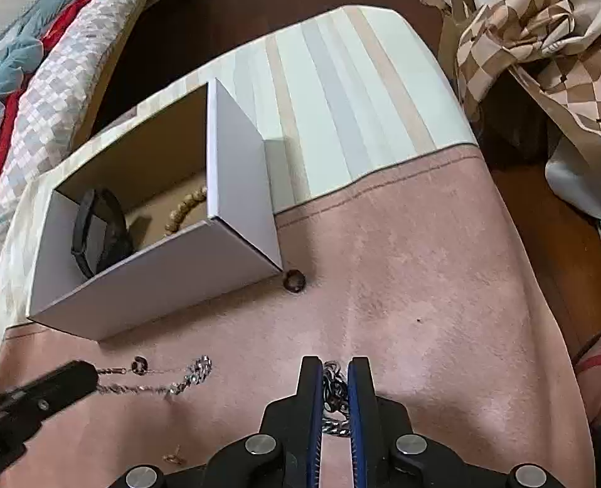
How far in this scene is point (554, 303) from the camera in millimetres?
522

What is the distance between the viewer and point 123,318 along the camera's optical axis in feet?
0.817

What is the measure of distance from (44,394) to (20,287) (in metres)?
0.306

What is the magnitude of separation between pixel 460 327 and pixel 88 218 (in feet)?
0.871

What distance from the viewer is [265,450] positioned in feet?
0.241

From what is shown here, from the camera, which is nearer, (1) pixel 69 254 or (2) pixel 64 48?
(1) pixel 69 254

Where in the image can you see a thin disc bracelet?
(162,377)

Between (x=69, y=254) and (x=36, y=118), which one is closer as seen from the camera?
(x=69, y=254)

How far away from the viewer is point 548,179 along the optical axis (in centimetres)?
56.9

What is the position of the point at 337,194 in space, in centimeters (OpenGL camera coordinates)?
(2.3, 3.1, -24.0)

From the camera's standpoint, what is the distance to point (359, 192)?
0.232m

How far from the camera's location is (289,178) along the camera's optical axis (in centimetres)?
26.2

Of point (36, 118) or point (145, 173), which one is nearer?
point (145, 173)

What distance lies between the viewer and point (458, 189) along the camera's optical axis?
206mm

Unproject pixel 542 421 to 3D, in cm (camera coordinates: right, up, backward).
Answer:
(11.4, -8.4, -14.3)

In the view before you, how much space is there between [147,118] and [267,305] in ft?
0.516

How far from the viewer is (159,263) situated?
0.648 ft
